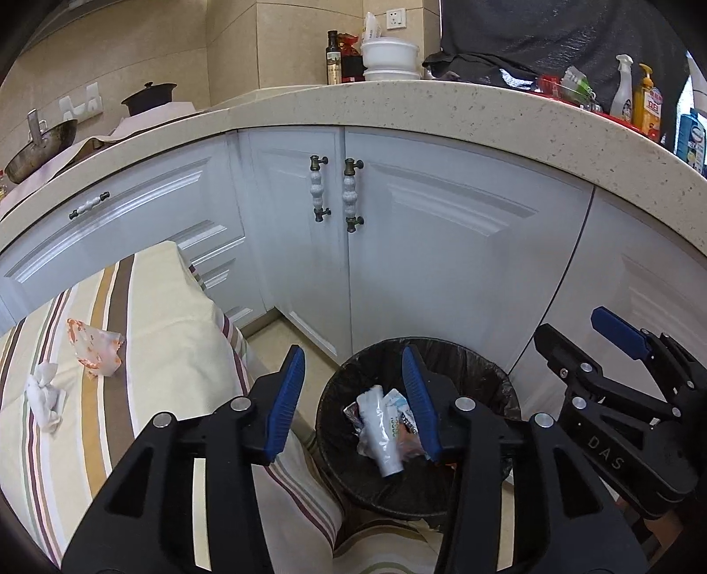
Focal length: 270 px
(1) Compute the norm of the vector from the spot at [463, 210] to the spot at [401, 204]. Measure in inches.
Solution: 3.6
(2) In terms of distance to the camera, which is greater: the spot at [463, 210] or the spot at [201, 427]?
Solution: spot at [463, 210]
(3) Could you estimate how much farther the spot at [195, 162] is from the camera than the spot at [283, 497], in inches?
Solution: 15.9
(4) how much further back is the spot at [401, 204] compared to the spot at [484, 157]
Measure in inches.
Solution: 4.6
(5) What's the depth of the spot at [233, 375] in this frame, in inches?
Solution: 7.9
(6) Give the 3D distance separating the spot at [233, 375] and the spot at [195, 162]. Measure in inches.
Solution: 22.9
